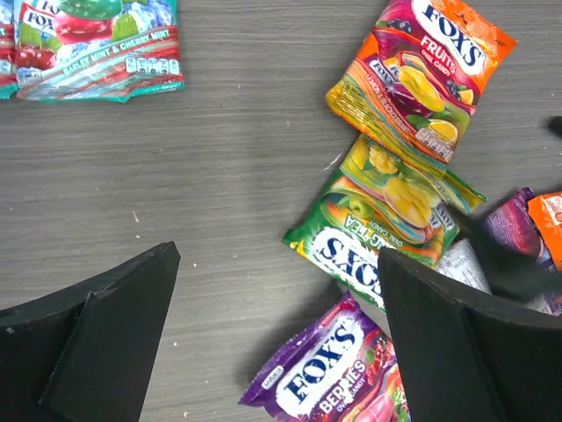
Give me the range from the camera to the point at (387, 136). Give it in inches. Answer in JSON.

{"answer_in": 12.2}

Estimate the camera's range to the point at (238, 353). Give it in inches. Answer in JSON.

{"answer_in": 12.4}

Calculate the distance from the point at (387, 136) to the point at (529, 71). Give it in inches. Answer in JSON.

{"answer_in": 7.5}

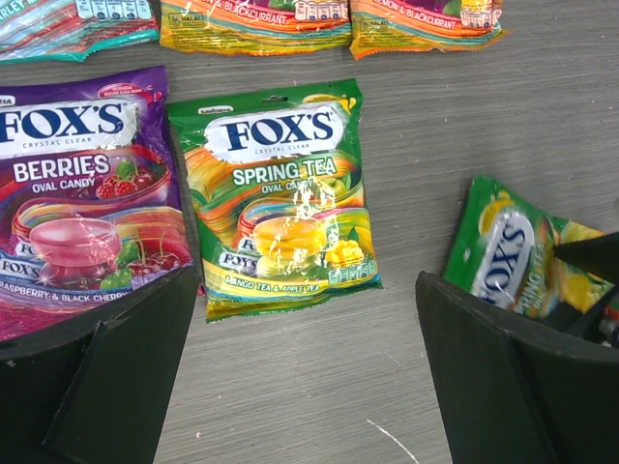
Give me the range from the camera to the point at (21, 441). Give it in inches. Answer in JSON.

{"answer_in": 2.5}

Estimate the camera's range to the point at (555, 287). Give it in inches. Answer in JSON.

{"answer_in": 12.5}

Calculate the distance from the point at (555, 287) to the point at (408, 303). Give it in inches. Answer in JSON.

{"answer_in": 4.9}

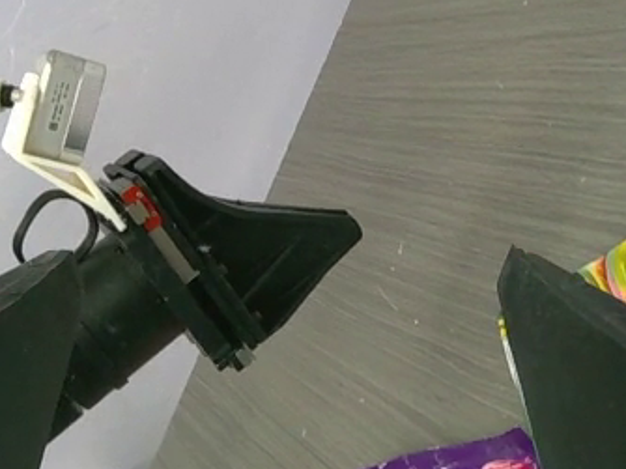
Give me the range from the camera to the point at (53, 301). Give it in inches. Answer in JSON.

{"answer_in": 5.4}

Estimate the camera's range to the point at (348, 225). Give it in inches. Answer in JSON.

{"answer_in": 14.7}

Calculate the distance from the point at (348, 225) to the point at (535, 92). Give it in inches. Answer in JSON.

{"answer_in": 8.8}

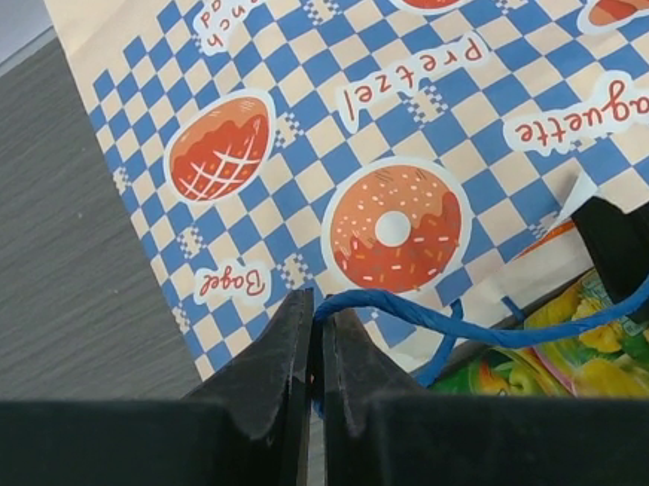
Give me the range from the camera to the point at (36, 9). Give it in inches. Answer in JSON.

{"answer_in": 19.2}

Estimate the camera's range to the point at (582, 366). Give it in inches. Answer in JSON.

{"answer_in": 12.0}

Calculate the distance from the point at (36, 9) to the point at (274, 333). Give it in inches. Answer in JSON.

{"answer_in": 19.4}

